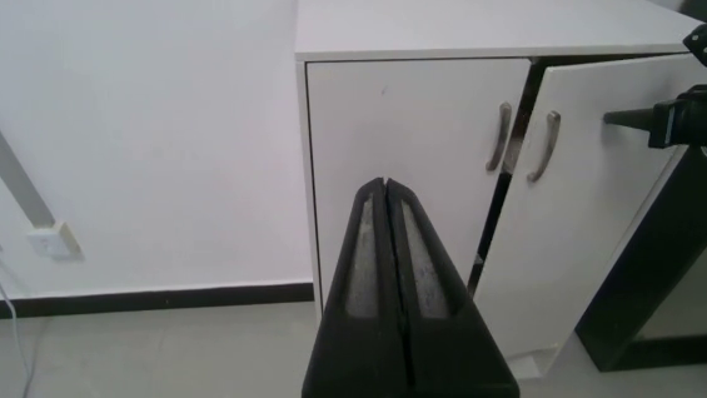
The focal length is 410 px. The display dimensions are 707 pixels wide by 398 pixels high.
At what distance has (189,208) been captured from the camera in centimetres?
87.1

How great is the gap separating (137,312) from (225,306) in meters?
0.227

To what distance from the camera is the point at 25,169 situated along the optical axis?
0.775 m

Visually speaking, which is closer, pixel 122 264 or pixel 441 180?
pixel 441 180

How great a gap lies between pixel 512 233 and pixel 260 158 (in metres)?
0.480

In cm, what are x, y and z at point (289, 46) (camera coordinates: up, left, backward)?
(24.8, 10.5, -67.8)

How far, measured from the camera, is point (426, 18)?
1.691 ft

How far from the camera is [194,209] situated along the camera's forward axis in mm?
874

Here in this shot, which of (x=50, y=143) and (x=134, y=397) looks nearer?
(x=50, y=143)

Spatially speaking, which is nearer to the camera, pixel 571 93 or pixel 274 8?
pixel 571 93

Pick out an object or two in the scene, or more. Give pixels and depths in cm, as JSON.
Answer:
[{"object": "cabinet", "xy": [491, 18], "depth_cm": 52.1}]

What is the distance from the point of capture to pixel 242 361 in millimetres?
966

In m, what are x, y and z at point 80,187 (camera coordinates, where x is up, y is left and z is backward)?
(0.023, 0.543, -0.811)

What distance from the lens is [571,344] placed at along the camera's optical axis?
39.56 inches

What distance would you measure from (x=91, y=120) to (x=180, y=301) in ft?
1.654

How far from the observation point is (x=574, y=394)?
37.10 inches

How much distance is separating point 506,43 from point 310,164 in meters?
0.253

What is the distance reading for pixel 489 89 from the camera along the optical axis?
1.516 feet
